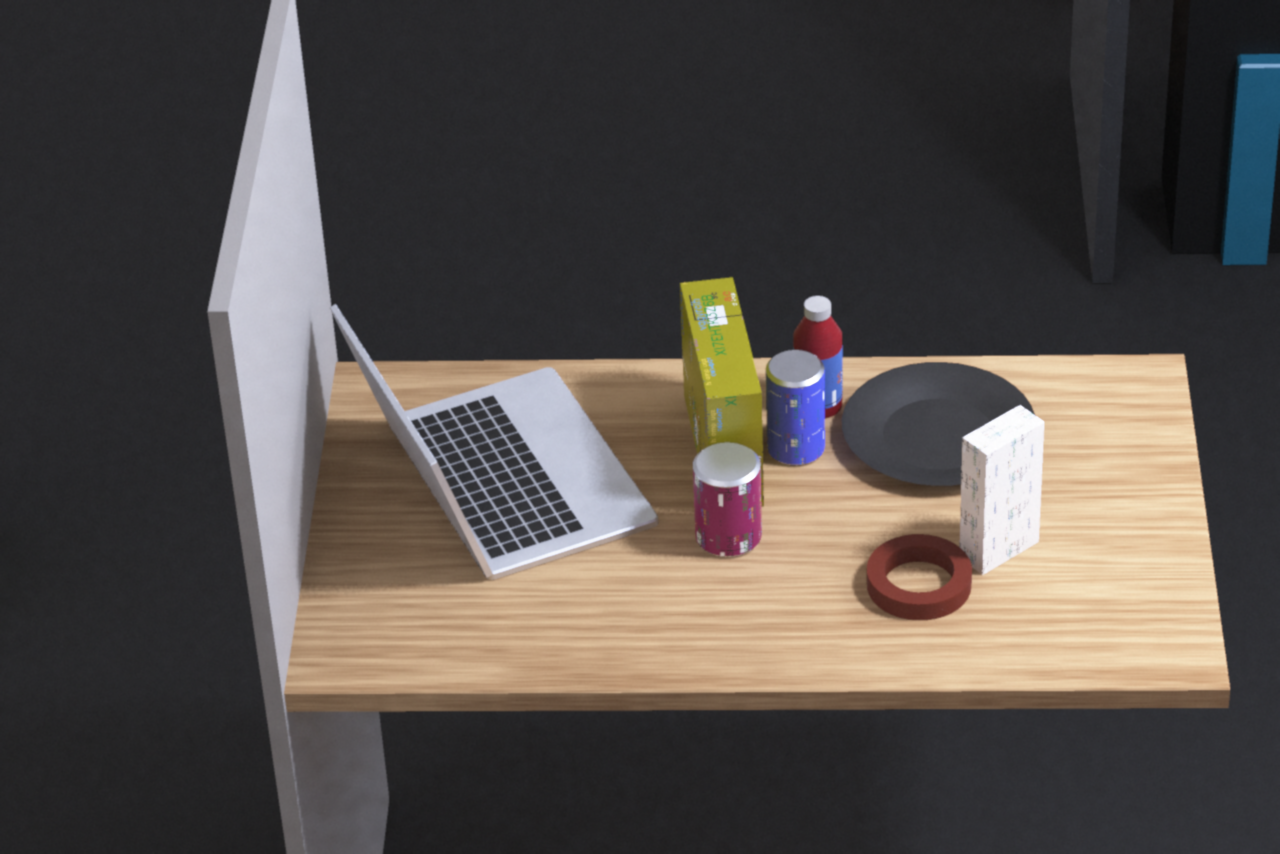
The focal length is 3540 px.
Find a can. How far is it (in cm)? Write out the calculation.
Position in the image: (795, 407)
Edge pixels: (795, 350), (795, 465)
Size in pixels = 465 − 350 = 115 px
Physical size ≈ 13.4 cm
Distance = focal length × physical size / size in pixels = 3540 × 13.4 / 115 = 412.5 cm
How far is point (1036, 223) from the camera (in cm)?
562.3
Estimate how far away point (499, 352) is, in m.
5.420
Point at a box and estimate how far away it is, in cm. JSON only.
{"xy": [1001, 488], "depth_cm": 381.2}
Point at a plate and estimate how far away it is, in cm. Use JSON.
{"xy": [924, 418], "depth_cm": 407.7}
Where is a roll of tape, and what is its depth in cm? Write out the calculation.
Position in the image: (919, 601)
Edge pixels: (867, 577), (971, 577)
Size in pixels = 971 − 867 = 104 px
Physical size ≈ 11.3 cm
Distance = focal length × physical size / size in pixels = 3540 × 11.3 / 104 = 384.6 cm
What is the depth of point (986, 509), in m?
3.814
